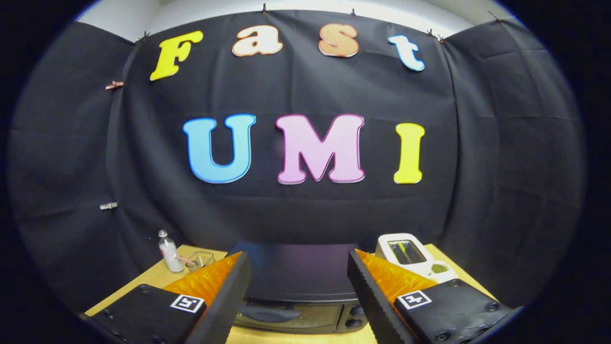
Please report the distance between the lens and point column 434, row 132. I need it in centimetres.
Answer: 82.5
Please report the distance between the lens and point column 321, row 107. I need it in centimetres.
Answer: 77.7
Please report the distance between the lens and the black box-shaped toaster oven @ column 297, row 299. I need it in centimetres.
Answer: 26.4
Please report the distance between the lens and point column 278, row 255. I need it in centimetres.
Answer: 42.0
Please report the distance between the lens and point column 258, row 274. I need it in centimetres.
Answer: 33.7
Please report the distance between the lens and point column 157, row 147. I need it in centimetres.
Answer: 71.6
